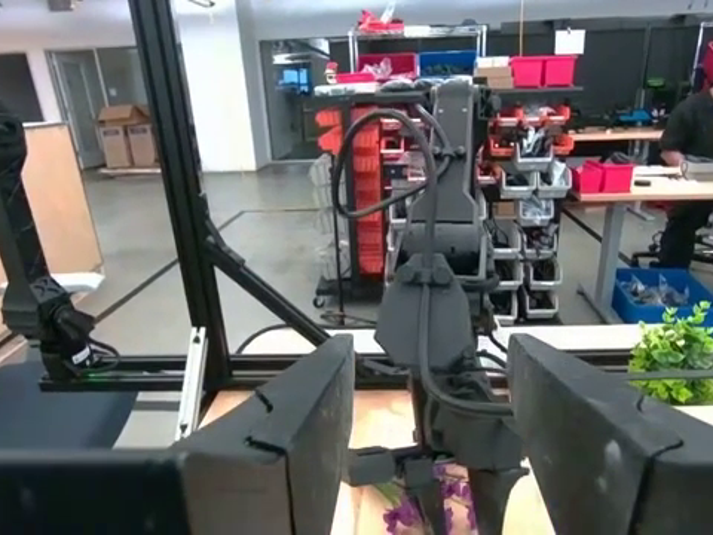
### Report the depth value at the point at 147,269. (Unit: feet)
11.5 ft

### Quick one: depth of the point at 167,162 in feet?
2.0 ft

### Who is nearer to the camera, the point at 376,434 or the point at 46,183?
the point at 376,434

